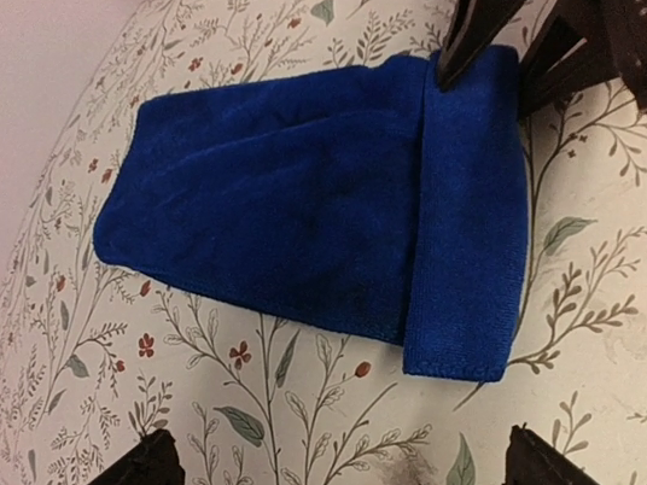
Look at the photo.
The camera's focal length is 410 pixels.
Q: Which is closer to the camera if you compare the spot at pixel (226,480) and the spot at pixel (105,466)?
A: The spot at pixel (226,480).
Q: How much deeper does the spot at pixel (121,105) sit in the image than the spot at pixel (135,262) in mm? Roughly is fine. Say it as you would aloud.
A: One hundred twelve millimetres.
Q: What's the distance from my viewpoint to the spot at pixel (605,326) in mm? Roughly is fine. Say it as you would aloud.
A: One hundred thirty-three millimetres.
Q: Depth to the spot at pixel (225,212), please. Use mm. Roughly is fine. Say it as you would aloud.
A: Two hundred twenty-nine millimetres.
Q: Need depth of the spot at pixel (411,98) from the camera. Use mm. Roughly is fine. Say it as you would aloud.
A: One hundred ninety millimetres.
